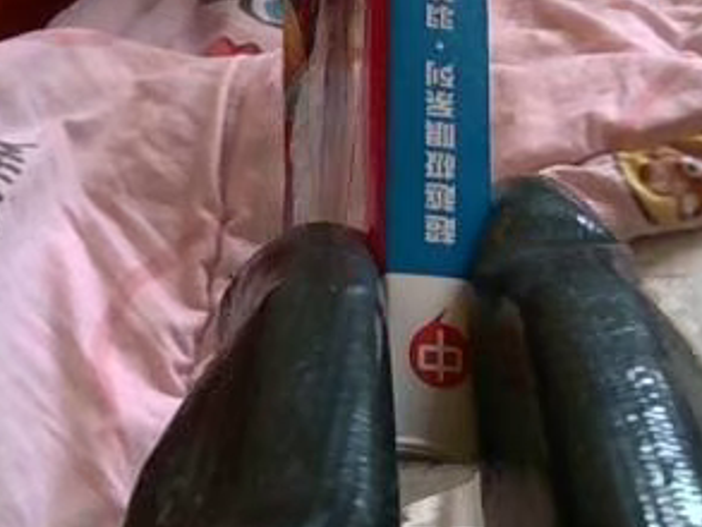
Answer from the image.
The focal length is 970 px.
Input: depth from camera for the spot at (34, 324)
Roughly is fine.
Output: 448 mm
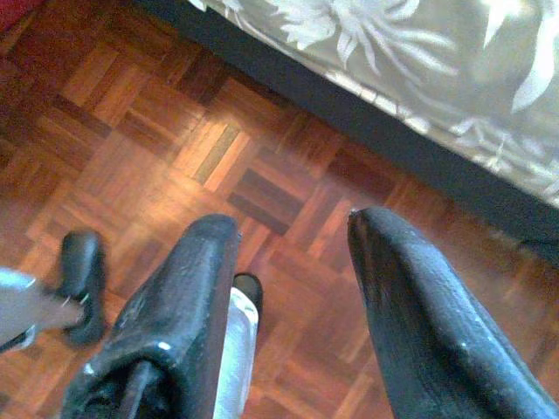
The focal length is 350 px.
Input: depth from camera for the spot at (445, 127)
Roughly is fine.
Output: 432 mm
